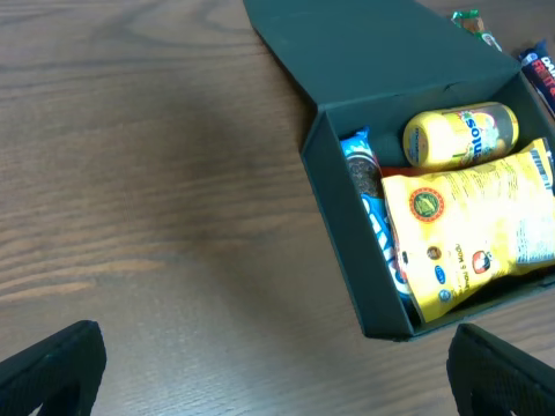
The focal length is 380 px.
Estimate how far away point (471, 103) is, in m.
0.37
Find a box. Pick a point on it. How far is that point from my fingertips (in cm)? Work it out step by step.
Where the fingertips would meet: at (270, 342), depth ≈ 9.5 cm
Box: at (382, 62), depth ≈ 34.2 cm
Forward = object depth − fingertip depth = 34.2 − 9.5 = 24.7 cm
Right of the fingertips ≈ 10.0 cm
Down from the fingertips ≈ -16.8 cm
Total distance = √(forward² + right² + down²) = √(24.7² + 10.0² + (-16.8)²) = 31.5 cm
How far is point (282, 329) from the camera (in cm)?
31.9
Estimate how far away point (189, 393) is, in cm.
29.5
